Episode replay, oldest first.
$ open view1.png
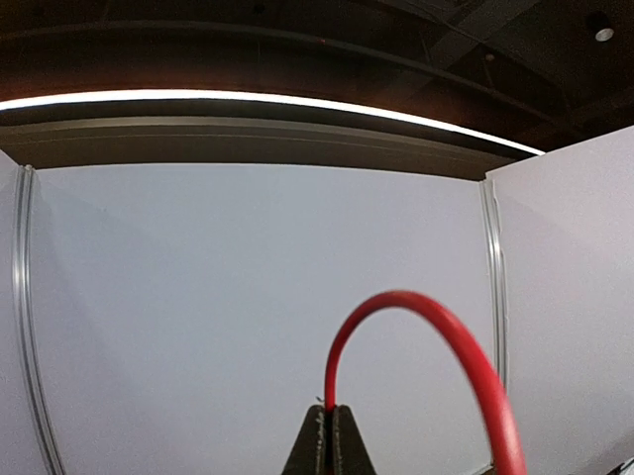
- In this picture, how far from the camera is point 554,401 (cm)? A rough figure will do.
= 72
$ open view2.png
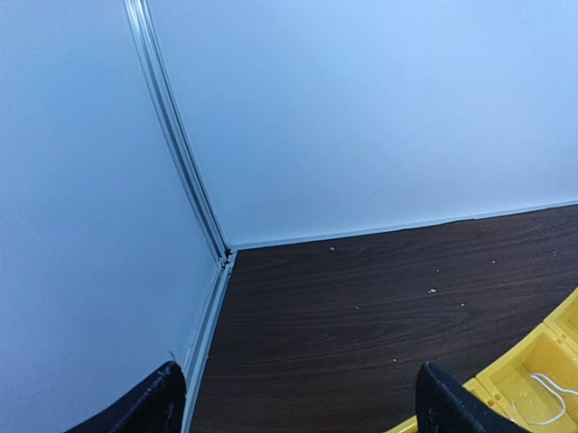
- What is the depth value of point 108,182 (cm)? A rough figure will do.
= 35
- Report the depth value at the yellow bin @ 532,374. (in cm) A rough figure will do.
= 28
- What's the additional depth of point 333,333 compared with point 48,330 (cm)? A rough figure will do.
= 21
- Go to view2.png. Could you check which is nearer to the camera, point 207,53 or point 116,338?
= point 116,338
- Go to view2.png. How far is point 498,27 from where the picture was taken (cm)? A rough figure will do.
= 38
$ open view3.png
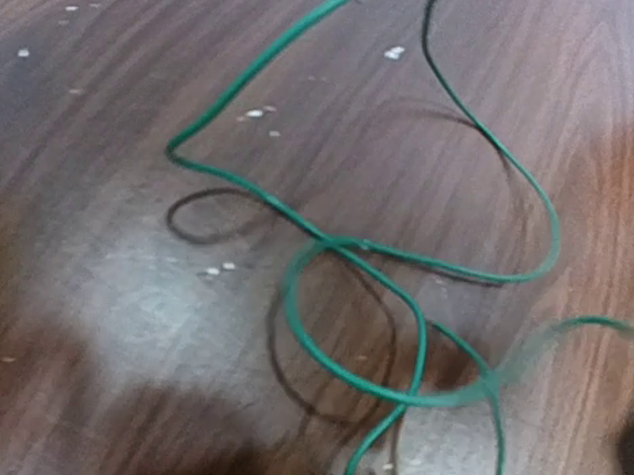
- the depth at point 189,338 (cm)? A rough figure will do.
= 10
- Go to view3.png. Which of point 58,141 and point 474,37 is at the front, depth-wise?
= point 58,141
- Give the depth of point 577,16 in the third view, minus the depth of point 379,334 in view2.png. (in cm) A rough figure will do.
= -18
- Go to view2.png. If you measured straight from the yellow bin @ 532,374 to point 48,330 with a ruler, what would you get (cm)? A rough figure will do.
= 56
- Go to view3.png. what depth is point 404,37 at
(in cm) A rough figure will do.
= 16
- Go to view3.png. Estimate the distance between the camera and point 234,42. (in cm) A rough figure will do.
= 14
